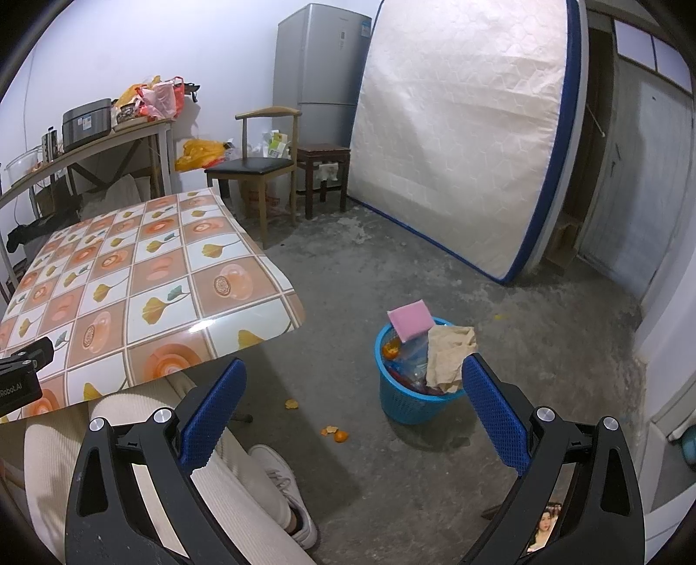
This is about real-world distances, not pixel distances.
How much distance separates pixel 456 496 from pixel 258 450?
47.9cm

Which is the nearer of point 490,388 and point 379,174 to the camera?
point 490,388

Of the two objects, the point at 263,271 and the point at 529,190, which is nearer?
the point at 263,271

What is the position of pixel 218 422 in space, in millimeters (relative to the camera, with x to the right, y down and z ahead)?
(-47, 48, 75)

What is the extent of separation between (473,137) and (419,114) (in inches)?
14.09

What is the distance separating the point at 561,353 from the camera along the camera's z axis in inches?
34.09

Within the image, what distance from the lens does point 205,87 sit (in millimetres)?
1419

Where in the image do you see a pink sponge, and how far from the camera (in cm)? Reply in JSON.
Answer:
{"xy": [410, 320], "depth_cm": 60.5}

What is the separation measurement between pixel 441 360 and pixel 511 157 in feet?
3.510

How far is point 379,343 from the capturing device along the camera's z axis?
1.918ft

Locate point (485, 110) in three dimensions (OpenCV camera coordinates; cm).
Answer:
(65.7, -86.8, 100.6)

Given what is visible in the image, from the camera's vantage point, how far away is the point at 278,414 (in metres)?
0.596

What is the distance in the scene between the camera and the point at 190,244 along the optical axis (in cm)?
35.6

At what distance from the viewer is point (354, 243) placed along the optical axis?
54.93 inches

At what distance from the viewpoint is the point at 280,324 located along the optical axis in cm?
26.3

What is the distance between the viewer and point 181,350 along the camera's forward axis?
0.207 m

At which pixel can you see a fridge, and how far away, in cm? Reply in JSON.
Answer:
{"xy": [318, 78], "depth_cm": 152.6}

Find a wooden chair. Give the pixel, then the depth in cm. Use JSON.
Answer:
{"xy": [261, 165], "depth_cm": 114.4}

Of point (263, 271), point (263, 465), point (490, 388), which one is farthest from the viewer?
point (263, 465)

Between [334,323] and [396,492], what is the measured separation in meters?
0.576
